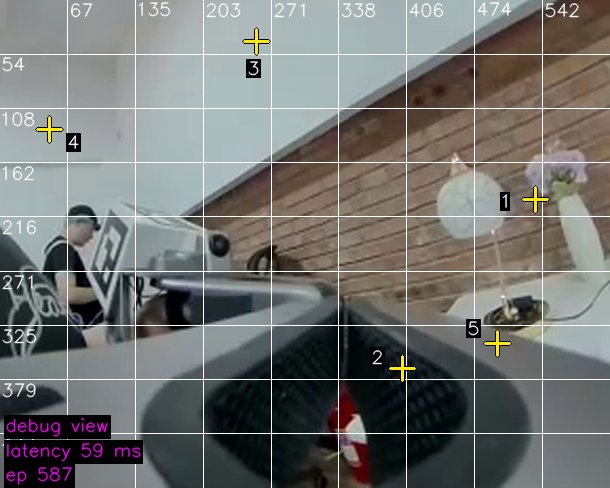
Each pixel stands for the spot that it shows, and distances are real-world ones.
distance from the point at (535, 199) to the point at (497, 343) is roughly 0.90 m
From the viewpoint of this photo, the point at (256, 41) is 1.10 m away.
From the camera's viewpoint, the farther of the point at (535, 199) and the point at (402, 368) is the point at (535, 199).
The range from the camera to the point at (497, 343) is 0.06 m.
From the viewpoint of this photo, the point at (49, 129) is 2.12 m away.
